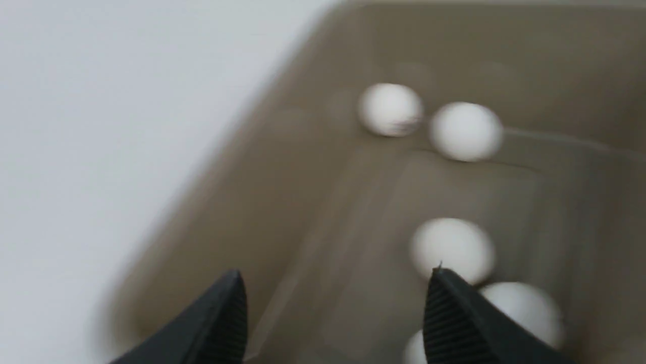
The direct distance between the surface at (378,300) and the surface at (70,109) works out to 8.0 in.
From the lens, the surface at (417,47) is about 12.4 in away.
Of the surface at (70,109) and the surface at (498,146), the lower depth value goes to the surface at (70,109).
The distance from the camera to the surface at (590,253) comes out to 10.5 in.
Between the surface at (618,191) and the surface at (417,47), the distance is 6.2 in.
